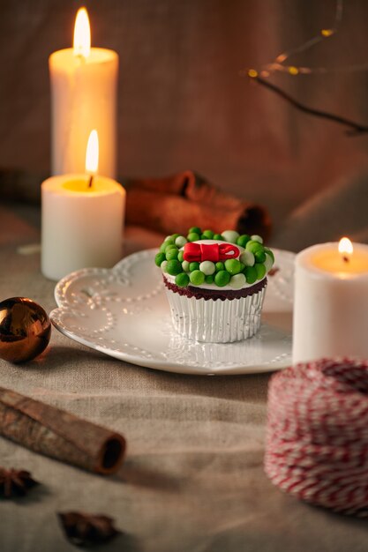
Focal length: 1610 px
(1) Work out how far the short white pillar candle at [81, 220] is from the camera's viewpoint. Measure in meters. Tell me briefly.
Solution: It's about 1.172 m away.
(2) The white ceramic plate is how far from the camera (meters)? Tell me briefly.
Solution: Maybe 1.092 m.
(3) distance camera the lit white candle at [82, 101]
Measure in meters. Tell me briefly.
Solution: It's 1.244 m away.
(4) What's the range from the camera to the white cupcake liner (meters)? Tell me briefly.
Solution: It's roughly 1.059 m from the lens.
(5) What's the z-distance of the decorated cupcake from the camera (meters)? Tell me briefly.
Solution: Its depth is about 1.045 m.
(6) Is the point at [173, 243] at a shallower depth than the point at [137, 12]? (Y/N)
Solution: Y.
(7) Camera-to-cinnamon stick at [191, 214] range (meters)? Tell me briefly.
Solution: Around 1.253 m.
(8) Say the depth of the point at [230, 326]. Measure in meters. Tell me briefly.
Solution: 1.062 m or so.
